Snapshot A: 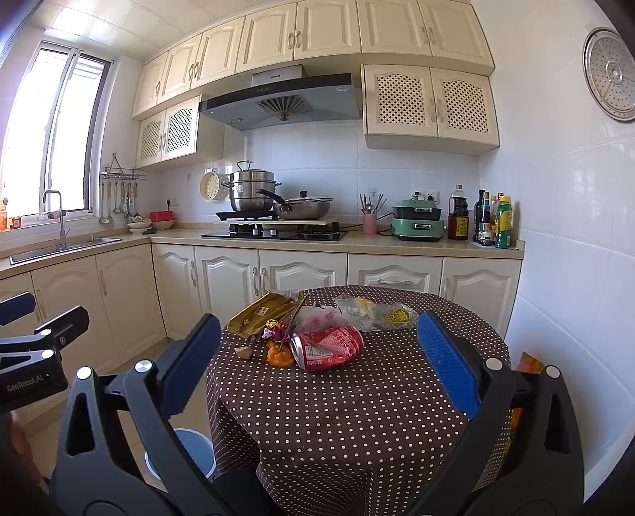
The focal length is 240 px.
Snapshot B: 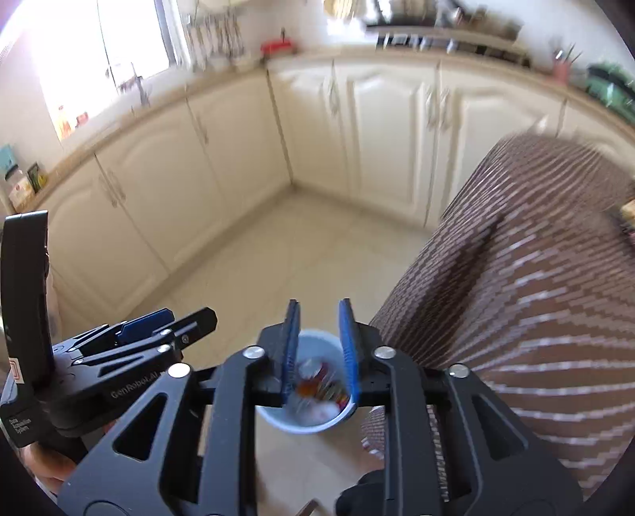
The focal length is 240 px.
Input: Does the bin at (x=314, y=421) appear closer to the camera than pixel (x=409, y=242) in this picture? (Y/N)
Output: Y
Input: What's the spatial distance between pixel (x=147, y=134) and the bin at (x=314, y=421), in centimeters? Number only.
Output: 112.5
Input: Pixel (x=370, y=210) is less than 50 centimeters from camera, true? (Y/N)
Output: N
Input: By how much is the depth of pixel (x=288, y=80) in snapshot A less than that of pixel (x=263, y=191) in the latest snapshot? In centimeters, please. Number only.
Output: 27.2
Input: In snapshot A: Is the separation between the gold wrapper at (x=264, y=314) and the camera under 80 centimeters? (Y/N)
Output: Y
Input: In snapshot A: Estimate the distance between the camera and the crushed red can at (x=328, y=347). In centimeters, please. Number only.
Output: 34.5
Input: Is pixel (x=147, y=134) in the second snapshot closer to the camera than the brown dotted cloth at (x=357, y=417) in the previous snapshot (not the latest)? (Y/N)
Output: N
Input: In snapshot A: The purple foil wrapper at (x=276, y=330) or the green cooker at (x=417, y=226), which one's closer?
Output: purple foil wrapper
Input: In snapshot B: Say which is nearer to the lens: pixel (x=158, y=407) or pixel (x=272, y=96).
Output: pixel (x=158, y=407)
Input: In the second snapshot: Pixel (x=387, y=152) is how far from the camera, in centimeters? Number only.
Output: 89.0
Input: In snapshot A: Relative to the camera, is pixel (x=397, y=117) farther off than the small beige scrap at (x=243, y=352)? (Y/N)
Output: Y
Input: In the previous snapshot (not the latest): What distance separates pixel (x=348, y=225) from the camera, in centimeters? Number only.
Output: 154.6
